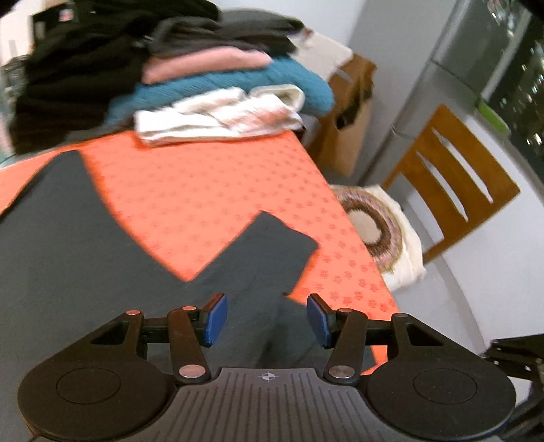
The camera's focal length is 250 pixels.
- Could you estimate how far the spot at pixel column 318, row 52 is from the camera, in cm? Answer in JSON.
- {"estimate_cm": 90.9}
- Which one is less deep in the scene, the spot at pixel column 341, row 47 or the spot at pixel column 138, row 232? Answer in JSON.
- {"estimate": "spot at pixel column 138, row 232"}
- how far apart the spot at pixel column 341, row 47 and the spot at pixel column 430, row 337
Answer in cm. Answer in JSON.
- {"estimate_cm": 113.2}
